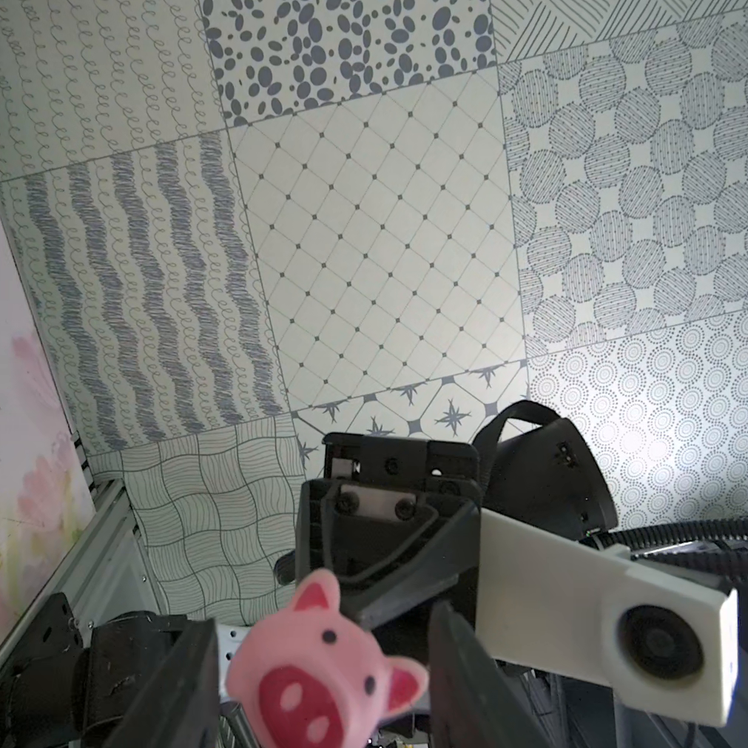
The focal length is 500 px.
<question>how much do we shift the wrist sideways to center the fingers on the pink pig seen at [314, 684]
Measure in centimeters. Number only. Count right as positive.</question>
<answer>-0.2</answer>
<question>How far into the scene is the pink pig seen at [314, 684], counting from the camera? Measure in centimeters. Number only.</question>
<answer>9.3</answer>
